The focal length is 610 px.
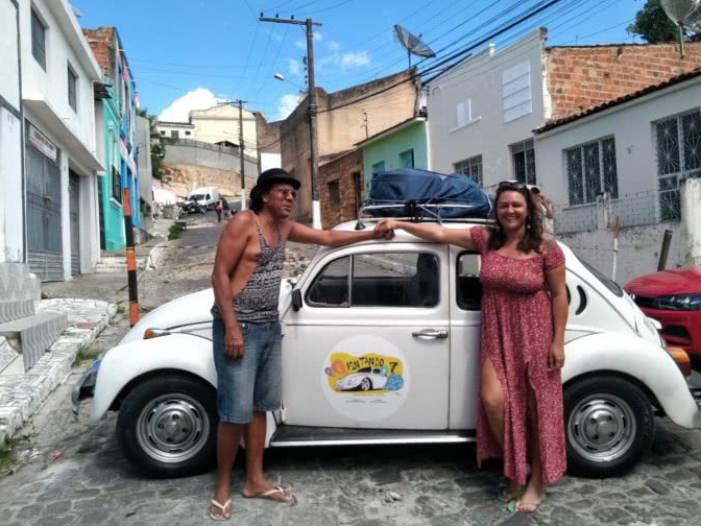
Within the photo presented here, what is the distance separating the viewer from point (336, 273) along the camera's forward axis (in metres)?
3.76

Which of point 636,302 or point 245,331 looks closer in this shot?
point 245,331

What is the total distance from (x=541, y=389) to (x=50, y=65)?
483 inches

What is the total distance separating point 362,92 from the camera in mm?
28990

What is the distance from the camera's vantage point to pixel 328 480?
3775 mm

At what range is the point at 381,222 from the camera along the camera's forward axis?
144 inches

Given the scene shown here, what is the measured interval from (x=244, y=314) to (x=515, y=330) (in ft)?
4.79

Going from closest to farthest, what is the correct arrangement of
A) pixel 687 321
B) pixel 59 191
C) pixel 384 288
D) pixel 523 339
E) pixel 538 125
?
pixel 523 339 → pixel 384 288 → pixel 687 321 → pixel 59 191 → pixel 538 125

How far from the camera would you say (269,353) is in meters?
3.45

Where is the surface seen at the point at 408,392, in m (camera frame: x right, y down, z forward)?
(0.34, 0.77, 3.62)

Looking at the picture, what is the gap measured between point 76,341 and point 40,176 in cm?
577

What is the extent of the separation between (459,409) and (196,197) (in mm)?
46180

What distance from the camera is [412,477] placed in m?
3.80

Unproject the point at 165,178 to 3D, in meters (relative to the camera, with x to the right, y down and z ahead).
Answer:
(-16.98, -7.75, 56.67)

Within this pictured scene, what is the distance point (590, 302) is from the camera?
3.64m

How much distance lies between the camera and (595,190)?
13.8 m

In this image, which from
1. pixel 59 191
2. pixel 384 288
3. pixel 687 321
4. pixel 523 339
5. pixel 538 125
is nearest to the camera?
pixel 523 339

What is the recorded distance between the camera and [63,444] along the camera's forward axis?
460cm

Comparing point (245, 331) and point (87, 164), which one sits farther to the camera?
point (87, 164)

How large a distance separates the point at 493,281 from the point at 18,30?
9196mm

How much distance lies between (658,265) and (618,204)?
2528mm

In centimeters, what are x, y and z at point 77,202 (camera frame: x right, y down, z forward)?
(-703, -156, 1601)
